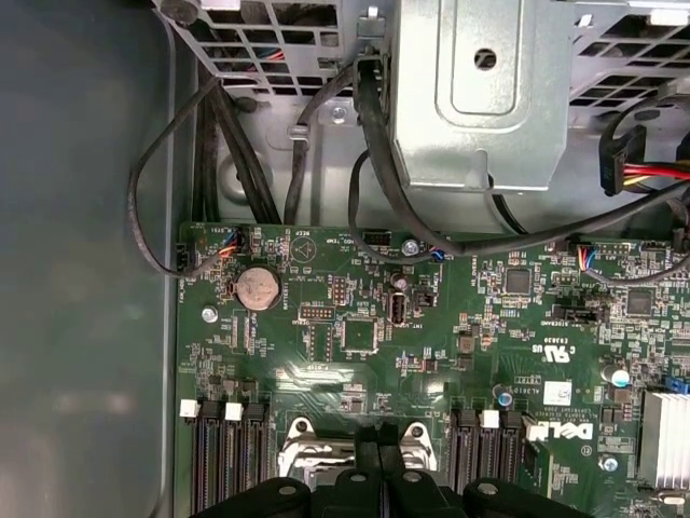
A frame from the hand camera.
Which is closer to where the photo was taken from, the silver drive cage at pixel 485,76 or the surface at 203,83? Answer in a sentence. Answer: Between the silver drive cage at pixel 485,76 and the surface at 203,83, the lens is nearest to the silver drive cage at pixel 485,76.
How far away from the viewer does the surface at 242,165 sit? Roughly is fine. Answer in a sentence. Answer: From where the picture was taken, the surface at 242,165 is about 0.21 m away.
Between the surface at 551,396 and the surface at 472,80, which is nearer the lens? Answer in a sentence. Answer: Depth-wise, of the surface at 472,80 and the surface at 551,396, the nearer is the surface at 472,80.
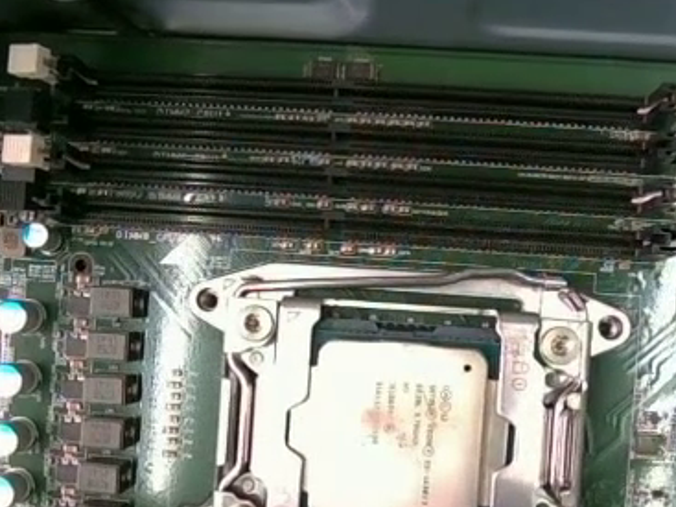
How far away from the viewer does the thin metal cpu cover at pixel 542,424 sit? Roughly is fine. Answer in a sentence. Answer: From where the picture was taken, the thin metal cpu cover at pixel 542,424 is about 0.16 m away.
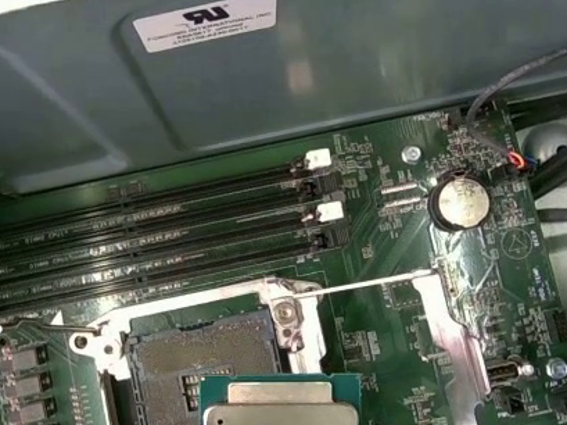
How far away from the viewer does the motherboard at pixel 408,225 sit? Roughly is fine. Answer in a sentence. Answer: From where the picture was taken, the motherboard at pixel 408,225 is about 0.23 m away.
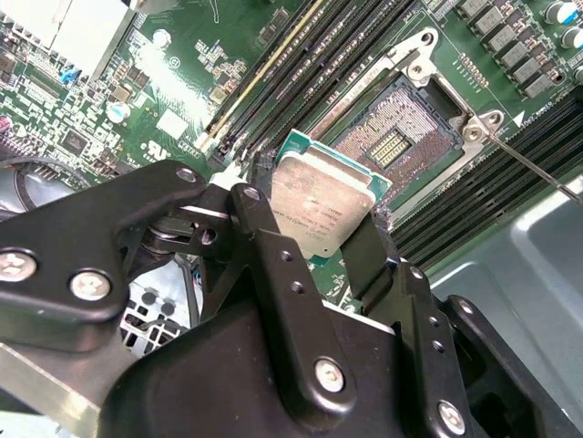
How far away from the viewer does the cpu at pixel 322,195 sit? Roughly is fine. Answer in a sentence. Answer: From where the picture was taken, the cpu at pixel 322,195 is about 0.15 m away.
